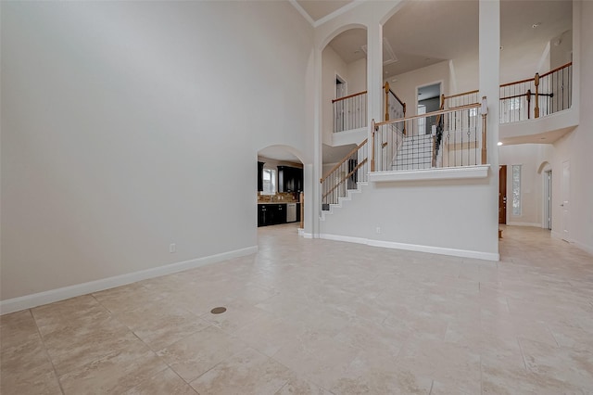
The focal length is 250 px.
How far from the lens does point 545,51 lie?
797 cm

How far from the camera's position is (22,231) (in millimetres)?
2531

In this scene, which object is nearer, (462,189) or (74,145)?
(74,145)

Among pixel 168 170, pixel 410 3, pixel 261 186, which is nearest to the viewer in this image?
pixel 168 170

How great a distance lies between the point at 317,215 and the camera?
6727 mm

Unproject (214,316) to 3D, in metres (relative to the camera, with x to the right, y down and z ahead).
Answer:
(-0.77, 1.12, 2.35)

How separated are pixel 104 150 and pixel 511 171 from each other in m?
12.4

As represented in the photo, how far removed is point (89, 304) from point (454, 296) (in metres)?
3.97

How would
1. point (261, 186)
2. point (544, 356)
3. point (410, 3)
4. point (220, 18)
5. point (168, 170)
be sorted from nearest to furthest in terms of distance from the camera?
point (544, 356) < point (168, 170) < point (220, 18) < point (410, 3) < point (261, 186)

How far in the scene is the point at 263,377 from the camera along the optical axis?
1531mm

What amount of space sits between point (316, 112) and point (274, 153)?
2251 millimetres

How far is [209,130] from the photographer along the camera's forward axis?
165 inches

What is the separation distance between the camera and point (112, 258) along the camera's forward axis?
312cm

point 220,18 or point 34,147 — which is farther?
point 220,18

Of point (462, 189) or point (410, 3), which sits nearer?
point (462, 189)

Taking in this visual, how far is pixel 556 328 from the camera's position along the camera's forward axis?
2.10 m

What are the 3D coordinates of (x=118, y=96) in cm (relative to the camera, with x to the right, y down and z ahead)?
(-227, -128, 317)

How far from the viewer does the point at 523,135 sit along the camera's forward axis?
634 centimetres

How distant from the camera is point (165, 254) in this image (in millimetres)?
3656

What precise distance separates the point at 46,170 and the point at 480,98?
6.44m

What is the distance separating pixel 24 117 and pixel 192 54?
2.33 m

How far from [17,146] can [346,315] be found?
3.64 meters

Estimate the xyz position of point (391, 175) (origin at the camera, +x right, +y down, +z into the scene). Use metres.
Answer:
(1.97, -0.45, 5.16)
